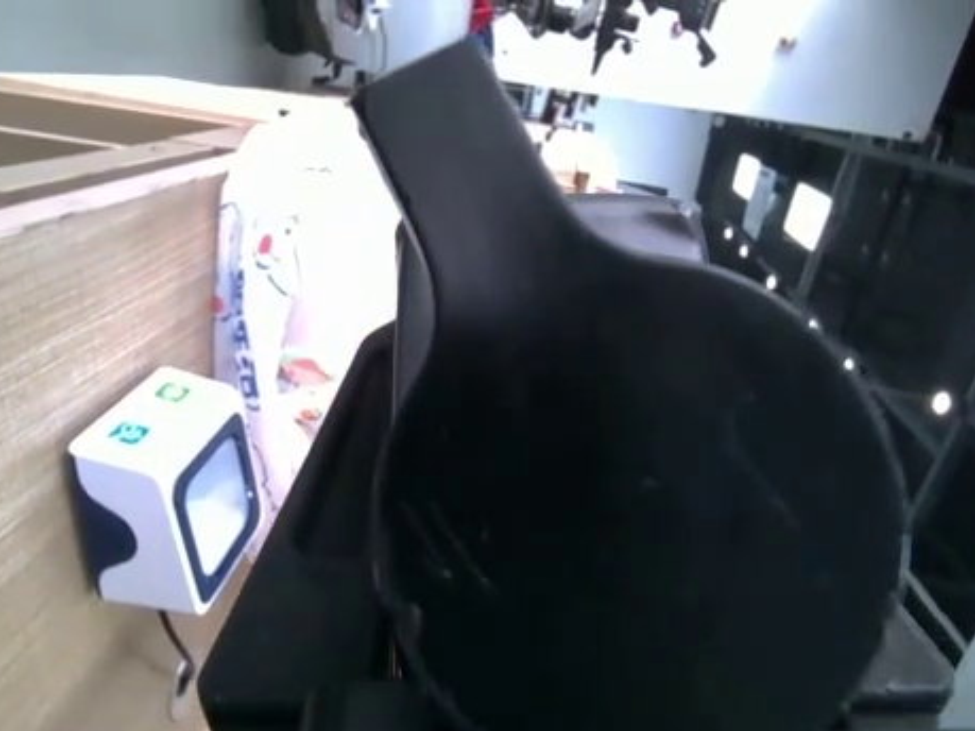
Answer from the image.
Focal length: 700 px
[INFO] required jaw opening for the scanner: 10.9 centimetres
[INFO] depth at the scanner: 36.0 centimetres
